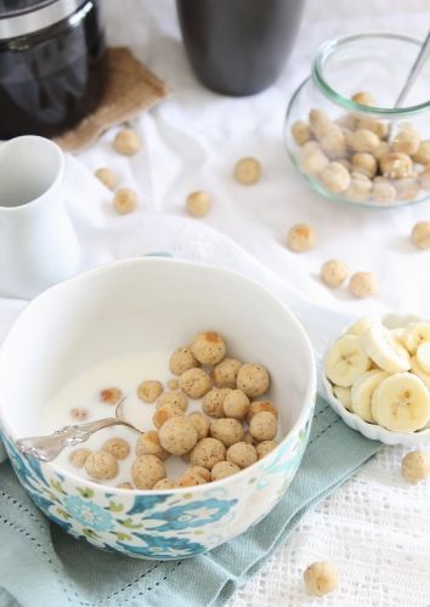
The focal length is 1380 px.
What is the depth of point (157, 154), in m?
0.807
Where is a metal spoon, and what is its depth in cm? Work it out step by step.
Pixel: (69, 436)
Opposite edges: (21, 452), (123, 418)
Size in the image = sqrt((123 - 21)^2 + (452 - 418)^2) = 108 px
True size: about 4.5 cm
Depth = focal length * true size / size in the image = 1380 * 4.5 / 108 = 57.5 cm
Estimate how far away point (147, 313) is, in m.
0.666
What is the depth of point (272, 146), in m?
0.815
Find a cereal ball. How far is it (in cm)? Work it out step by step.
Pixel: (177, 436)
Opposite edges: (160, 429), (194, 443)
Size in the image = sqrt((194 - 160)^2 + (443 - 429)^2) = 37 px
True size: about 1.6 cm
Depth = focal length * true size / size in the image = 1380 * 1.6 / 37 = 59.7 cm
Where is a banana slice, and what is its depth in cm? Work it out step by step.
Pixel: (366, 393)
Opposite edges: (358, 414), (374, 369)
Size in the image = sqrt((374 - 358)^2 + (414 - 369)^2) = 48 px
True size: about 2.2 cm
Depth = focal length * true size / size in the image = 1380 * 2.2 / 48 = 63.3 cm
